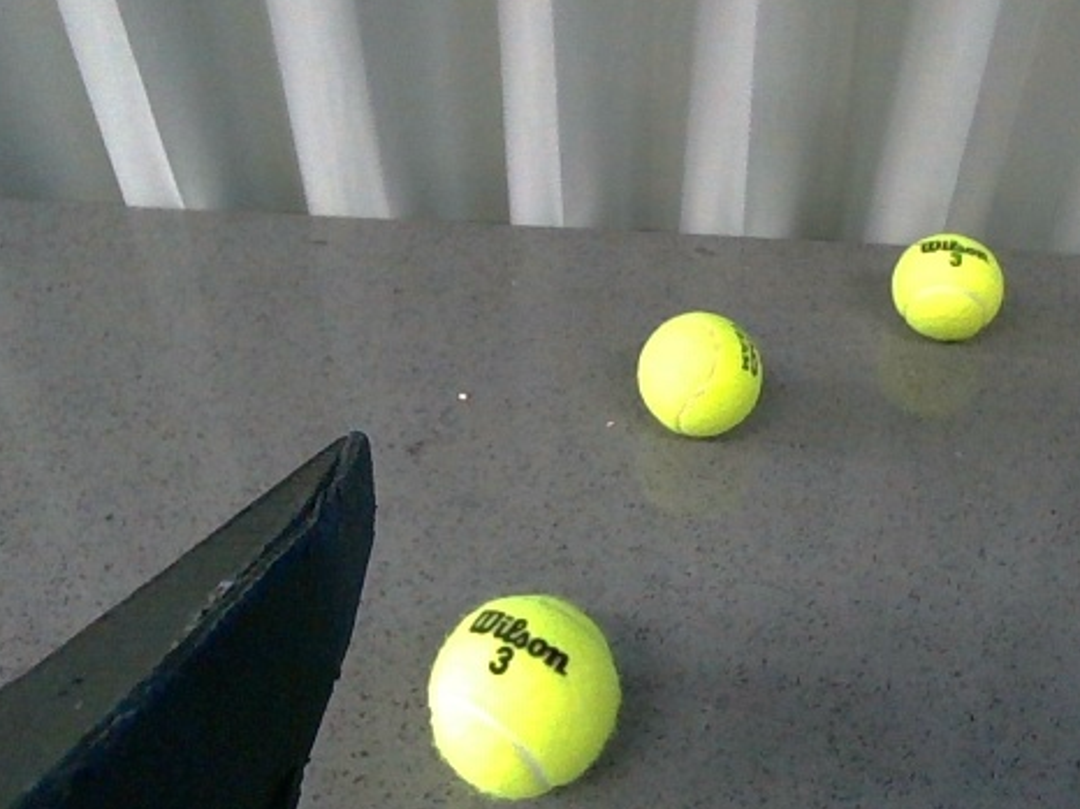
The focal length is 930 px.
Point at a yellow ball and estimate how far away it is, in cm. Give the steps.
Position in the image: (524, 682)
Opposite edges: (429, 697), (619, 697)
Span in pixels = 619 - 429 = 190 px
True span ≈ 6.7 cm
Depth = focal length · true span / span in pixels = 930 · 6.7 / 190 = 32.8 cm
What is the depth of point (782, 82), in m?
0.646
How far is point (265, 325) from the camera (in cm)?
57.8
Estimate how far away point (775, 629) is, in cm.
40.6
